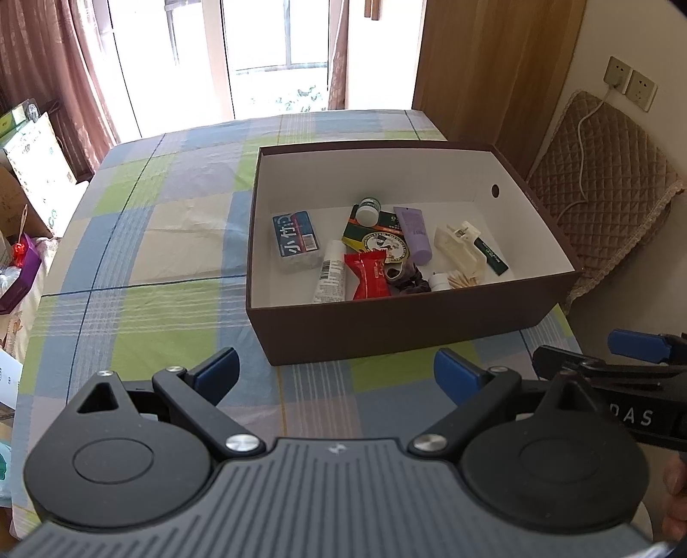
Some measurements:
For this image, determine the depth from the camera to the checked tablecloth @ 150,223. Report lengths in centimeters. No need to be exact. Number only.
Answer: 46
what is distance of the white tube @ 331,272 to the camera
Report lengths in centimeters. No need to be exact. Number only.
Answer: 38
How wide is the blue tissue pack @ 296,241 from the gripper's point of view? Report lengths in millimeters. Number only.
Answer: 48
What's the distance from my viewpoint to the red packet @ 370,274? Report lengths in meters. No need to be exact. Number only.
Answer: 0.37
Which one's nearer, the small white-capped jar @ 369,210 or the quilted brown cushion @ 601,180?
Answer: small white-capped jar
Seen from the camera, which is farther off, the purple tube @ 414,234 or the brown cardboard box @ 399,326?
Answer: purple tube
